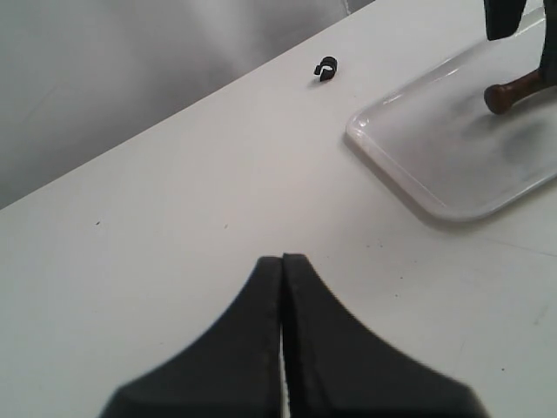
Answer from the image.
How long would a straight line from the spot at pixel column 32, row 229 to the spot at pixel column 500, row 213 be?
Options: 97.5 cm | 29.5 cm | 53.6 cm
53.6 cm
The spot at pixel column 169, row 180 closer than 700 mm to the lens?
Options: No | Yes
Yes
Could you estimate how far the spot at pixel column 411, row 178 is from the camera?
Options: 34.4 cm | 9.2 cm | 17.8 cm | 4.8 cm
34.4 cm
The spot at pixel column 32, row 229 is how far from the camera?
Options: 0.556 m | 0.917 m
0.556 m
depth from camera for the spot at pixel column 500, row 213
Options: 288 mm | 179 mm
288 mm
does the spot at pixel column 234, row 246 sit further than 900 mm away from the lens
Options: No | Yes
No
